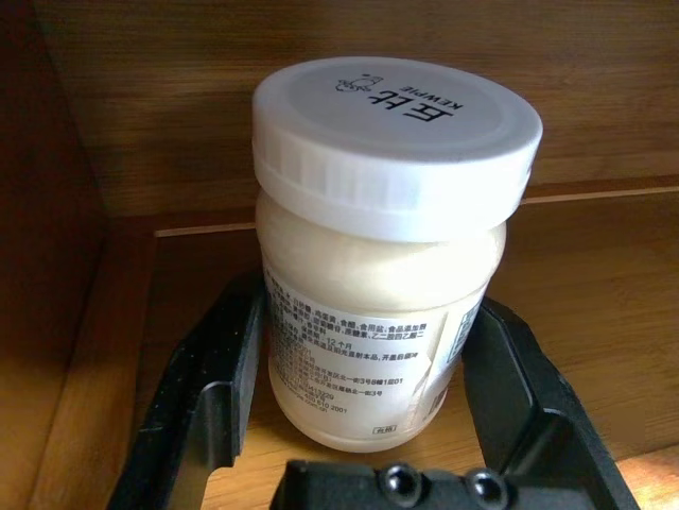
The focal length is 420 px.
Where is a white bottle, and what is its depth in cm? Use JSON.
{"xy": [393, 162], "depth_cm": 5.8}
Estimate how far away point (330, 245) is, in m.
0.069
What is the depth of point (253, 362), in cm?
8.3
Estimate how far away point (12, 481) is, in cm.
9.1
